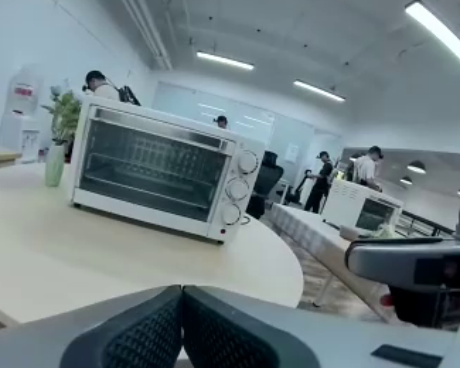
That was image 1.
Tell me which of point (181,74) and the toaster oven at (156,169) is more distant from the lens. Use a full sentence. Seen from the camera, of point (181,74) and the toaster oven at (156,169) the further one is point (181,74).
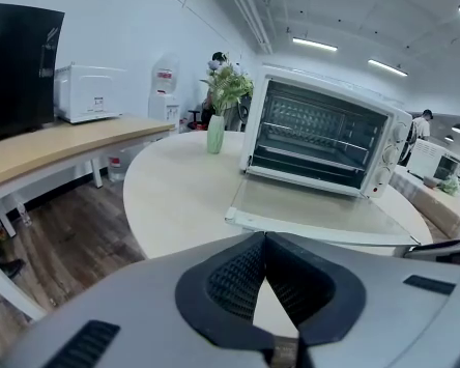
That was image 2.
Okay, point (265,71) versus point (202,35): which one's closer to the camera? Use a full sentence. Comparing how far point (265,71) and point (202,35) are from the camera, the nearer is point (265,71).
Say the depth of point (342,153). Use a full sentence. Point (342,153) lies at roughly 45 centimeters from the camera.
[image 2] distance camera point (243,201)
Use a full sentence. Along the camera's viewing axis, point (243,201) is 34 centimeters out.
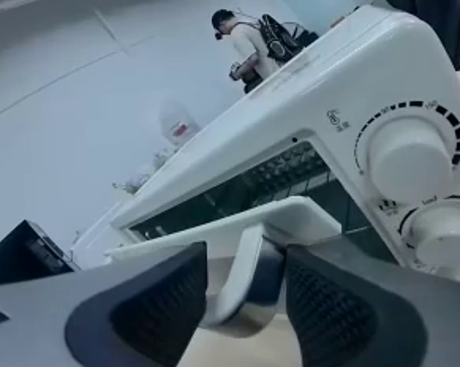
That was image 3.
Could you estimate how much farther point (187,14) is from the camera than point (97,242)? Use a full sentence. The front-to-back separation from point (97,242) back to point (187,14) is 200 centimeters.
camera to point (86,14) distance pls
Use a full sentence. In camera coordinates, point (86,14) has a depth of 215 centimeters.
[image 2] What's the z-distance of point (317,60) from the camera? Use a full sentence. The estimated depth of point (317,60) from the camera is 382 centimeters.
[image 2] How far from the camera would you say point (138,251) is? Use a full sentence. The z-distance from the camera to point (138,251) is 22 centimeters.
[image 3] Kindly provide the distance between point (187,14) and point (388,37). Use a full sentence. Going straight from point (187,14) to point (388,37) covers 392 centimeters.
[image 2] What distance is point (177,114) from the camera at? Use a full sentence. In camera coordinates, point (177,114) has a depth of 222 centimeters.
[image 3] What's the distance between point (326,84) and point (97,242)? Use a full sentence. Point (326,84) and point (97,242) are 119 centimeters apart.
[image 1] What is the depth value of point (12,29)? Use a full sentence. The depth of point (12,29) is 110 centimeters.
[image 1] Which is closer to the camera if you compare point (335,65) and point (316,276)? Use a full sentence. Looking at point (335,65) and point (316,276), the camera sits closer to point (316,276).
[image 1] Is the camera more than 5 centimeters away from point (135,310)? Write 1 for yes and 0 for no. 1
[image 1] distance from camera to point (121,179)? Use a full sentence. The camera sees point (121,179) at a depth of 46 centimeters.
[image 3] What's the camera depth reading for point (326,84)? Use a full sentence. From where the picture was taken, point (326,84) is about 10 centimeters away.
